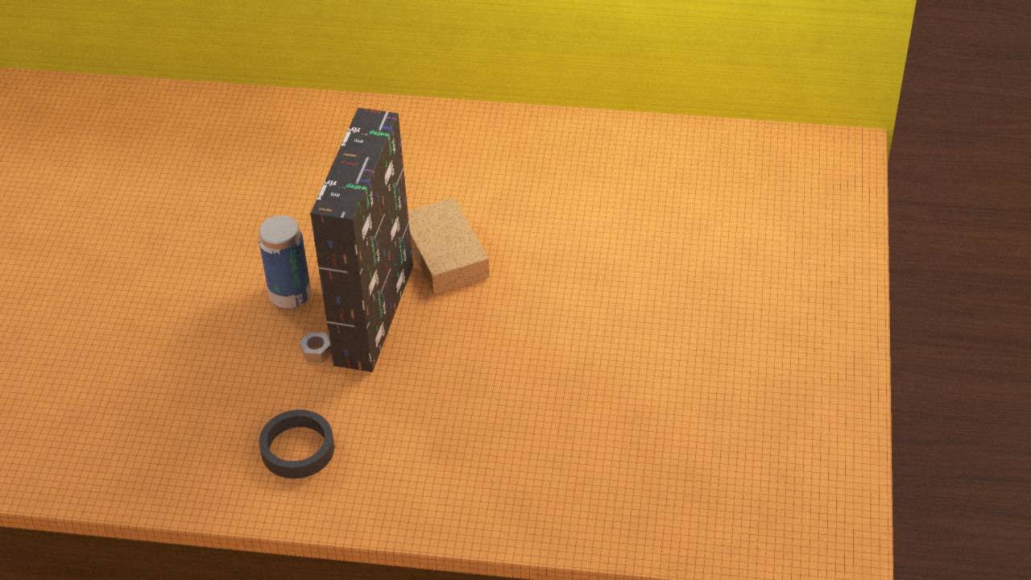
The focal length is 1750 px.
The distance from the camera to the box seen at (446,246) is 2.53 metres.
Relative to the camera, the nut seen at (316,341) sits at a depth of 2.45 metres.
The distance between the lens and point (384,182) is 2.33 metres.
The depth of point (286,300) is 2.48 metres.
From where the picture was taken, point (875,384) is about 2.38 metres away.
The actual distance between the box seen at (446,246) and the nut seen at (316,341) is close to 0.24 metres.
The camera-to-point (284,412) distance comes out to 2.37 metres.
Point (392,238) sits 2.41 metres from the camera.
